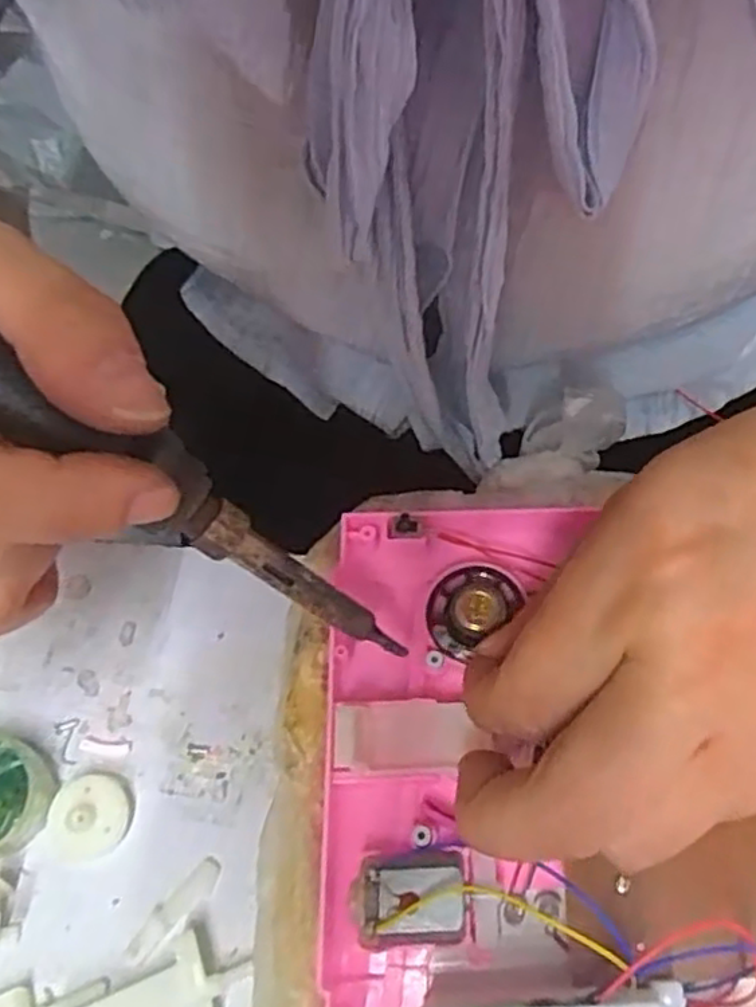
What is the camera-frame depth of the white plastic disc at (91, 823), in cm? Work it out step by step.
Edges: (46, 817), (133, 817)
Real span across the line of sight ≈ 2.6 cm
Apparent span = 133 − 46 = 87 px
Focal length ≈ 810 px
Distance from the camera = focal length × real span ÷ apparent span = 810 × 2.6 ÷ 87 = 24.2 cm
